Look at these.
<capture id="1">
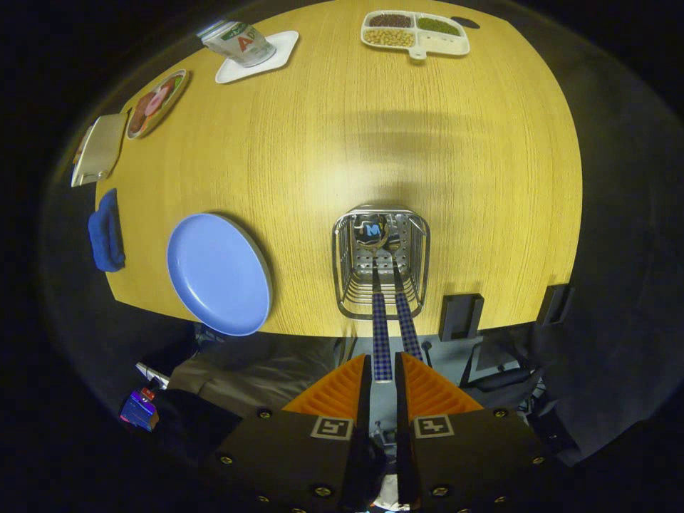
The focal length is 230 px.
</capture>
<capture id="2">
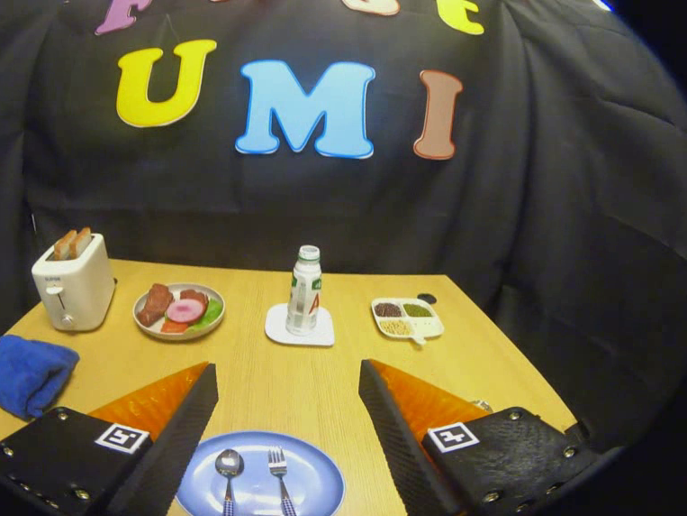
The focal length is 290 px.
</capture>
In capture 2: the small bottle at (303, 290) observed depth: 53 cm.
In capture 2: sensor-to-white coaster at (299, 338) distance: 56 cm.
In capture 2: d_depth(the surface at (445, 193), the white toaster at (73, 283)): 44 cm.
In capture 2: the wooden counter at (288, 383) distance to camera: 45 cm.
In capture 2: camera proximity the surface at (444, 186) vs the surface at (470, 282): The surface at (444, 186).
